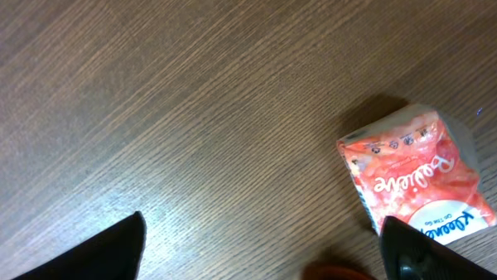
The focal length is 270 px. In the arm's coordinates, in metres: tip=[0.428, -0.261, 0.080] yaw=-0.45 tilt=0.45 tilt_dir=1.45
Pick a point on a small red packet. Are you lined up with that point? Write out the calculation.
Small red packet: at (417, 177)
Spot straight below the gripper: (283, 179)
Offset right in the picture ≈ 0.073 m
Offset up in the picture ≈ 0.009 m
Picture right, in the arm's axes = (cos(yaw), sin(yaw)) = (cos(-0.45), sin(-0.45)) = (0.900, -0.435)
Picture up, in the arm's axes = (-sin(yaw), cos(yaw)) = (0.435, 0.900)
Move = offset right × picture right + offset up × picture up = 0.073 × (0.900, -0.435) + 0.009 × (0.435, 0.900) = (0.070, -0.024) m
Goal = tip + move = (0.428, -0.261) + (0.070, -0.024) = (0.498, -0.285) m
Distance to move = √(0.070² + (-0.024)²) = 0.074 m
Lined up (within 0.02 m)? 0.074 ≥ 0.02, so no
